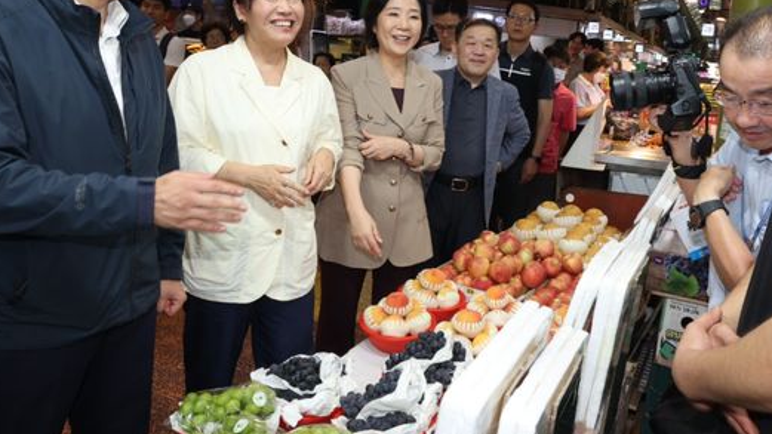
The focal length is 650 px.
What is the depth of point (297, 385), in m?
1.68
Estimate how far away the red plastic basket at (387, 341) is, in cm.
198.3
